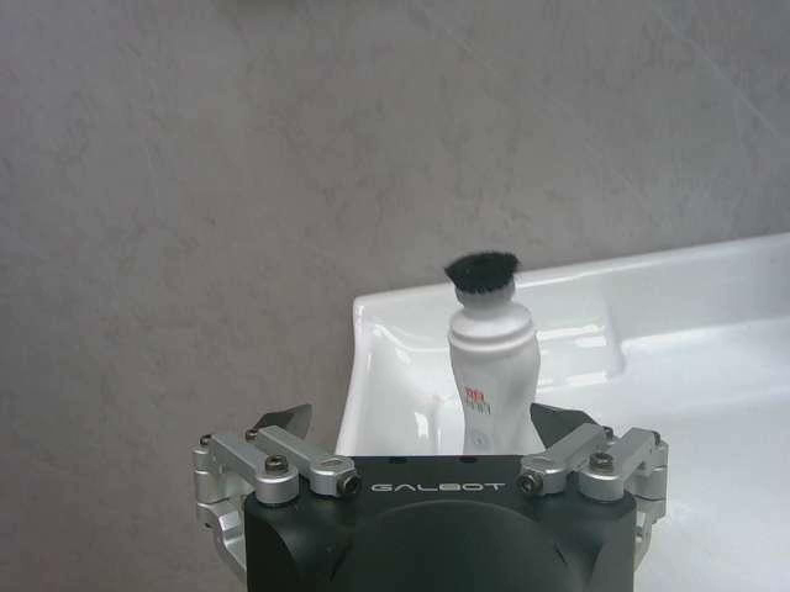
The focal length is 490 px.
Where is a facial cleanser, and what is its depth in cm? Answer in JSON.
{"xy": [490, 371], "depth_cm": 20.2}
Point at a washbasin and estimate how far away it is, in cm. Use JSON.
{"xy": [691, 358], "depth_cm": 37.3}
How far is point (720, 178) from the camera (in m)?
0.39
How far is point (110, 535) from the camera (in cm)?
53.4
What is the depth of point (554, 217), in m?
0.40
